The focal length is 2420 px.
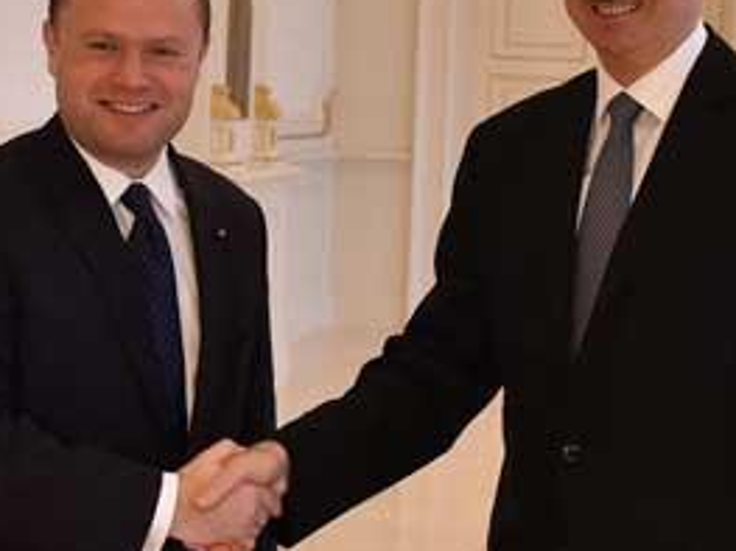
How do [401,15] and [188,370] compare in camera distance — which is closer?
[188,370]

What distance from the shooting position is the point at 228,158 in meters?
9.85

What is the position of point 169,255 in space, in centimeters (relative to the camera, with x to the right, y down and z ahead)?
(-20, -2, 242)

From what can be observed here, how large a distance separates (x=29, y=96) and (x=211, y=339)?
5.71 metres

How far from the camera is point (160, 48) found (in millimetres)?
2314

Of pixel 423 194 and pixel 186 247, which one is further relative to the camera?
pixel 423 194

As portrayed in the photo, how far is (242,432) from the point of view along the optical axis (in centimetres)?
251

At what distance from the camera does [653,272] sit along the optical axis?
2391 millimetres

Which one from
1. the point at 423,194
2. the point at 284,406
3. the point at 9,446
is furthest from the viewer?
the point at 423,194

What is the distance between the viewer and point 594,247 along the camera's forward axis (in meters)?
2.47

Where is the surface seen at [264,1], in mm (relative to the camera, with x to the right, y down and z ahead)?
(-446, -1182, 10466)

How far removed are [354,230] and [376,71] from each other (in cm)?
81

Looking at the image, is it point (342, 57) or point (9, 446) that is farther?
point (342, 57)

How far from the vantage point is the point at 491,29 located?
12237mm

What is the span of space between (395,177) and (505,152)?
9.52 metres

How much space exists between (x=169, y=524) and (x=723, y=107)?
0.69 m

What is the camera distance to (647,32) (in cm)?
241

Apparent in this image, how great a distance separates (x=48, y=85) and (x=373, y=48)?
4245 millimetres

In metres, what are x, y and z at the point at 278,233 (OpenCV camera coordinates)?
(-0.39, -0.18, 10.55)

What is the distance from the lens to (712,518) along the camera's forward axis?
236 centimetres

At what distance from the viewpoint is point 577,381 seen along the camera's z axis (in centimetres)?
241

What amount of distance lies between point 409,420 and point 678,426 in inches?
17.5

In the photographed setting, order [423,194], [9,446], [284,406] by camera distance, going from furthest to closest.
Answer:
[423,194] > [284,406] > [9,446]
